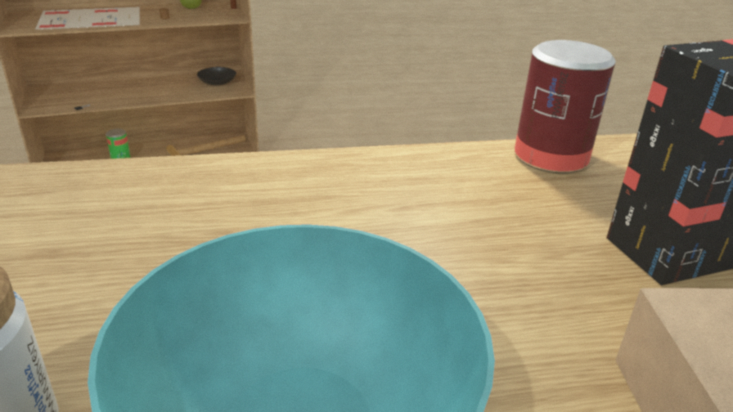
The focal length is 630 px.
Which is the more faraway one, the can at (x=563, y=105) or point (x=159, y=270)?
Answer:
the can at (x=563, y=105)
Report the depth value at point (x=112, y=331). (in inches) Round it.
Answer:
12 inches
Which is further into the scene, point (x=660, y=409) or point (x=535, y=190)?
Answer:
point (x=535, y=190)
Which is closer to where the photo was taken from, point (x=655, y=358) or point (x=471, y=280)?
Answer:
point (x=655, y=358)
